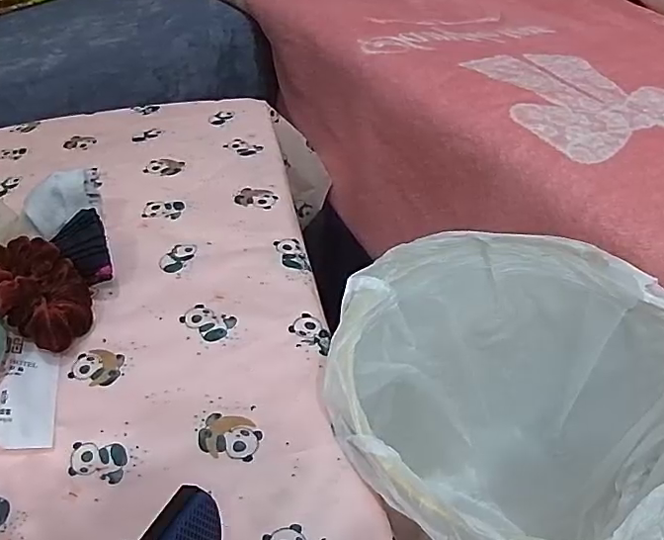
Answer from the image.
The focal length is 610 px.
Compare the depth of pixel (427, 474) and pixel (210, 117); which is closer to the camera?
pixel (427, 474)
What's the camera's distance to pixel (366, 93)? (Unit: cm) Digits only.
65.8
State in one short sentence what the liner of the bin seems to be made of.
The liner seems to be made of thin, translucent white plastic.
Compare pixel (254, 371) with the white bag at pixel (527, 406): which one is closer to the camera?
pixel (254, 371)
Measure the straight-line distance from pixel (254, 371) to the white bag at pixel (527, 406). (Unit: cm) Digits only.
26.8
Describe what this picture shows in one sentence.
A pink panda-print surface holds a dark red scrunchie and other small items, next to a bin with a whitish liner and a pink cover with a pale bow design.
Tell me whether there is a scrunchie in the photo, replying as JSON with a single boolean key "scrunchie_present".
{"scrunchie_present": true}
